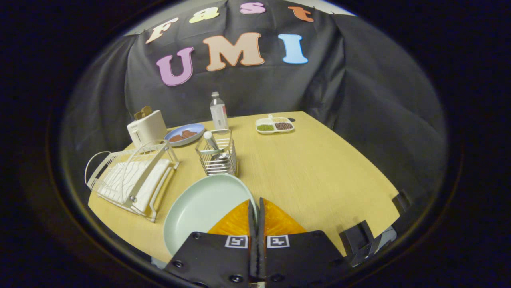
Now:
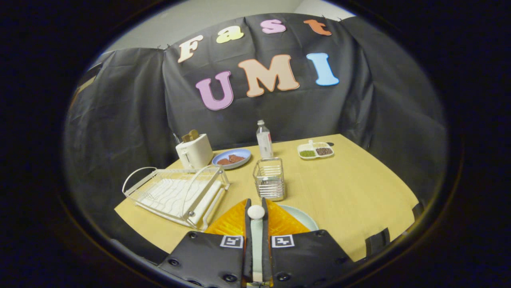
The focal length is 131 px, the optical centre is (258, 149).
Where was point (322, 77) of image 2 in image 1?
[290, 55]
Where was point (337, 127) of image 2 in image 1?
[300, 104]
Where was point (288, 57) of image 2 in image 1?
[258, 35]
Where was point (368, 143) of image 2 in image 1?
[333, 123]
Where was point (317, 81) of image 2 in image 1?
[285, 59]
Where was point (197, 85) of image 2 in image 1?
[158, 63]
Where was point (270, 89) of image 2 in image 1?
[233, 63]
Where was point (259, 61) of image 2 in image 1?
[226, 37]
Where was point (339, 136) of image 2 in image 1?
[302, 113]
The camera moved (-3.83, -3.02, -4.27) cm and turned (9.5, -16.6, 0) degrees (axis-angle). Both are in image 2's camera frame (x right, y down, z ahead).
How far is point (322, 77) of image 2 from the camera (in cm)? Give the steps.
In image 1: (290, 55)
Lens distortion: too large to triangulate
Depth ≈ 61.2 cm
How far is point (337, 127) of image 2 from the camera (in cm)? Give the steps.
In image 1: (300, 104)
Lens distortion: too large to triangulate
Depth ≈ 69.0 cm
